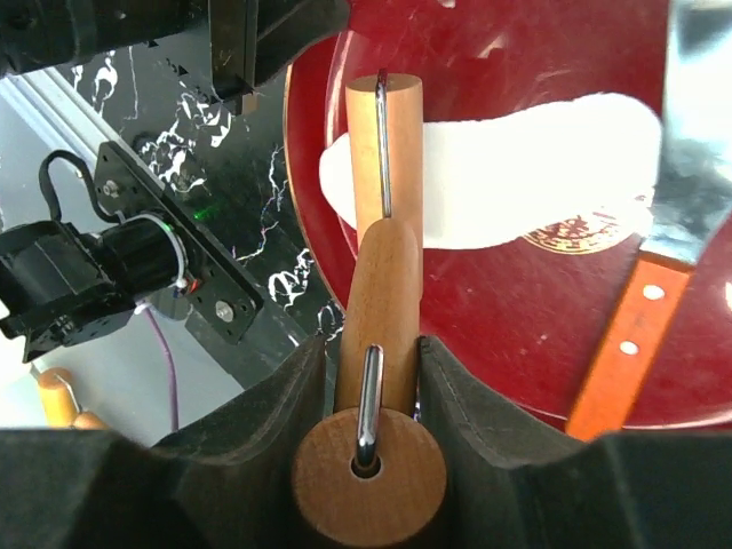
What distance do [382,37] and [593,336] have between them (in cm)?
19.0

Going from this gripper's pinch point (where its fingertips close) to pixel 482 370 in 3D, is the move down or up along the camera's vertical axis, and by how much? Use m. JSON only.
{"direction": "down", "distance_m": 0.040}

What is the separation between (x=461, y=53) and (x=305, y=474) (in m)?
0.212

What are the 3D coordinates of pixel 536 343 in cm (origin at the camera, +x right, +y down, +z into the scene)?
(9.7, 3.9, 27.6)

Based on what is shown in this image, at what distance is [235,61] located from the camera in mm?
182

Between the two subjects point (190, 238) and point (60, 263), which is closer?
point (60, 263)

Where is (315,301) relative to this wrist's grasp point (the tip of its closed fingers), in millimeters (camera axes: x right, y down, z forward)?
(-34, 1, 219)

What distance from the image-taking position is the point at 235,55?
0.593ft

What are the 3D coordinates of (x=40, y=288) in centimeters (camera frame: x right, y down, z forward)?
(-20.5, 0.9, 31.5)

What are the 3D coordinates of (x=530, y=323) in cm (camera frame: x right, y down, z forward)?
(9.2, 2.7, 27.3)

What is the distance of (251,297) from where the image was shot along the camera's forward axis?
0.403 m

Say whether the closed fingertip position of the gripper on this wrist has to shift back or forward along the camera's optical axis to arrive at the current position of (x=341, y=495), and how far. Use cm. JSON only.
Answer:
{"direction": "back", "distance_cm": 6.5}

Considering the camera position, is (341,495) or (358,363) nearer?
(341,495)

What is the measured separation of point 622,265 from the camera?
0.765ft

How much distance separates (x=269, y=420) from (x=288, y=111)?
8.84 inches

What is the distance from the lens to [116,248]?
1.228ft

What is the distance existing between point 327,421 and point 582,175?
184 mm

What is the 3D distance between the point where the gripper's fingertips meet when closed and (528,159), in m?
0.140

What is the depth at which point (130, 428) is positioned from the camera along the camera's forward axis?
26.35 inches

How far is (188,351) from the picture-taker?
19.77 inches

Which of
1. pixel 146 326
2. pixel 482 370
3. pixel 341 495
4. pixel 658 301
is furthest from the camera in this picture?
pixel 146 326

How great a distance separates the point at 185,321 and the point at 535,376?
0.334 meters

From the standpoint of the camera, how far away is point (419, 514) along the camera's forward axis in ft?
0.265

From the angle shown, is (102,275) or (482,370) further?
(102,275)

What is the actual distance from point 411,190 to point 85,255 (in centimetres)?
25.0

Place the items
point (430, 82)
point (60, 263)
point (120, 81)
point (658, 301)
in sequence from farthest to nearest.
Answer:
1. point (120, 81)
2. point (60, 263)
3. point (430, 82)
4. point (658, 301)

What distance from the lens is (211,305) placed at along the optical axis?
44.2 centimetres
